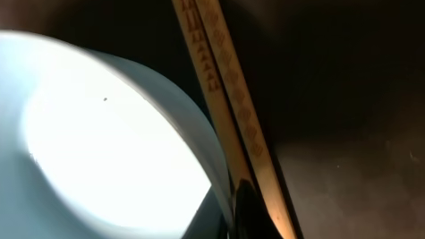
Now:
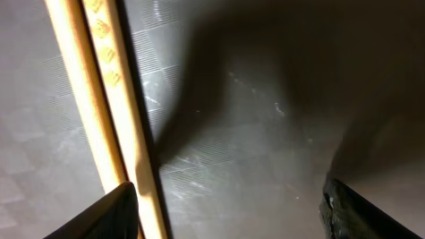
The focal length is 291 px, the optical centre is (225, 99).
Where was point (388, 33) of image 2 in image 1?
out of view
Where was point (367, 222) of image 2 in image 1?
on the gripper
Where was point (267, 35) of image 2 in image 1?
[392, 92]
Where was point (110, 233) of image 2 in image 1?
on the gripper
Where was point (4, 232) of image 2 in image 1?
out of view
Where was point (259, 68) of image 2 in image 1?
[388, 120]
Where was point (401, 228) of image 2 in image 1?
on the gripper
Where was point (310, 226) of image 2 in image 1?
out of view
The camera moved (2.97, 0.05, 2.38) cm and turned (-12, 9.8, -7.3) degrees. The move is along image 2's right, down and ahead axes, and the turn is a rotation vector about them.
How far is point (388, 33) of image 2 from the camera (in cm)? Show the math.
In image 1: out of view, so can't triangulate
Depth by eye ≈ 8.1 cm
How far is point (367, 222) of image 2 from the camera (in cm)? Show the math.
In image 1: it moves with the camera, so can't triangulate
Depth by eye ≈ 7.1 cm
